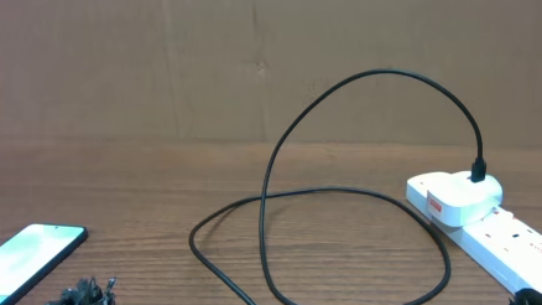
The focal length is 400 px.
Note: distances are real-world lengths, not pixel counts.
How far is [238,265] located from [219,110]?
329 millimetres

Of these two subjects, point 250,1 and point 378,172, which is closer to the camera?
point 378,172

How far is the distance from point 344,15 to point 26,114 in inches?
22.79

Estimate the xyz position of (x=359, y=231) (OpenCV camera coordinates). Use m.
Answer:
(0.094, 0.084, 0.418)

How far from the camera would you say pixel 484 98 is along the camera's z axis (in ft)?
1.805

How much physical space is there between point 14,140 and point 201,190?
43.6 cm

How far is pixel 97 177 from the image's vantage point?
1.949 ft

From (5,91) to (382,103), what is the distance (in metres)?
0.643

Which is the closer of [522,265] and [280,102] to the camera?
[522,265]

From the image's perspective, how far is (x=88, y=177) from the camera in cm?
59.6

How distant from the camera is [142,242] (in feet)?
1.444

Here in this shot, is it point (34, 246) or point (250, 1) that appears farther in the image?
point (250, 1)

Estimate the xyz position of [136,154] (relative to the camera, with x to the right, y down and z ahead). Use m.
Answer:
(-0.208, 0.003, 0.657)

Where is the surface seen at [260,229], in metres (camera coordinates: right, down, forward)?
(-0.010, 0.080, 0.419)

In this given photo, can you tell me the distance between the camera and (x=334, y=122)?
621 mm

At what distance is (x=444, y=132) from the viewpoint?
583 mm

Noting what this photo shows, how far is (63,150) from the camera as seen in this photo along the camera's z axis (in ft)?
2.295

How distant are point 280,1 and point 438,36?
227mm

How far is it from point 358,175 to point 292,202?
10.5 cm

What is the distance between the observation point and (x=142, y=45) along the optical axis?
0.650m

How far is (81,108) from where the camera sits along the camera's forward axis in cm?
72.3

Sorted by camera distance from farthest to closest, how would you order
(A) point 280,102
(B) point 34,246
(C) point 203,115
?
(C) point 203,115
(A) point 280,102
(B) point 34,246

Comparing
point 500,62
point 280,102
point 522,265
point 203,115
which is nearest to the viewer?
point 522,265
